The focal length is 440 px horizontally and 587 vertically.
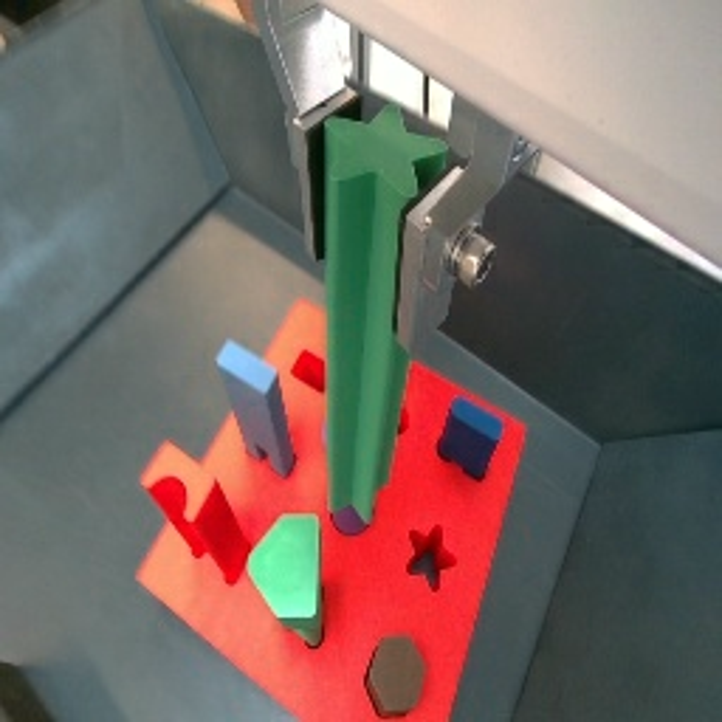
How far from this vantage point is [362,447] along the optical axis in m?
0.193

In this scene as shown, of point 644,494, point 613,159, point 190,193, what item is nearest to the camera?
point 613,159

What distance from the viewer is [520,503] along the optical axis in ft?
1.308

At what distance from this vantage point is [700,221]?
6.0cm

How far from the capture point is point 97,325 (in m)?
0.486

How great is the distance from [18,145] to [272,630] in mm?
450

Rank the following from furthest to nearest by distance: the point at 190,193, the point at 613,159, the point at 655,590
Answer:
1. the point at 190,193
2. the point at 655,590
3. the point at 613,159

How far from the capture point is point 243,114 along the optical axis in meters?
0.513

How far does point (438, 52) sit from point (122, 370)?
1.521ft

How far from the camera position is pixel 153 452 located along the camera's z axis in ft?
1.385

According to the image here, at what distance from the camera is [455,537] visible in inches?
13.24

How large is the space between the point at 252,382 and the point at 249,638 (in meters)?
0.140

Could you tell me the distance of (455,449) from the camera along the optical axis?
0.348m

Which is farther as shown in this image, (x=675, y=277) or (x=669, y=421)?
(x=669, y=421)

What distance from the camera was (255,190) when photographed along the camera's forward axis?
560mm

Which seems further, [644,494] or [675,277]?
[644,494]

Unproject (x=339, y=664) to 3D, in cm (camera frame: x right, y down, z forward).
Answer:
(-0.9, 15.7, 30.1)

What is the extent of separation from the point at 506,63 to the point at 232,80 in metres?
0.504

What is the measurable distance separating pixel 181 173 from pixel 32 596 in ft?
1.226

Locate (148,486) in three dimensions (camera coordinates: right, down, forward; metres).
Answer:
(-0.117, 0.054, 0.249)

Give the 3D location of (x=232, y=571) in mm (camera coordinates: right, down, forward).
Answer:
(-86, 112, 312)

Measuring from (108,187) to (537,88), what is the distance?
1.770ft

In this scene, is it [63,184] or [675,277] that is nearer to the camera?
[675,277]
